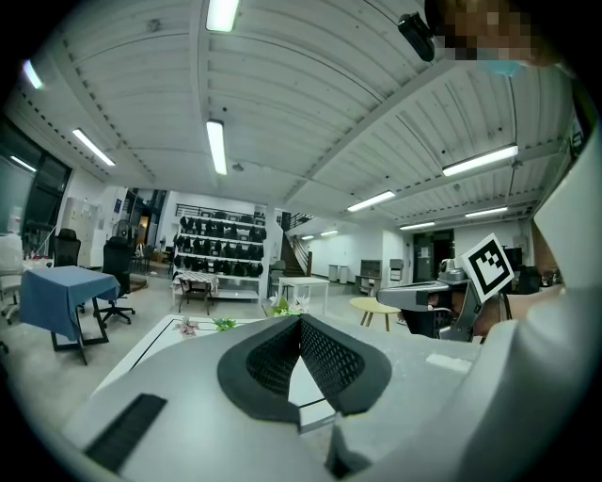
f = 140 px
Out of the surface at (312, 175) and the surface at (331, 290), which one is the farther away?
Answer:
the surface at (331, 290)
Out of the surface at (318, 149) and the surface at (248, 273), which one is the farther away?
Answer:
the surface at (248, 273)
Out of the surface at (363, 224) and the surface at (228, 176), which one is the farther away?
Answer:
the surface at (363, 224)
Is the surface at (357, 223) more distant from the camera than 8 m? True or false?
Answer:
false
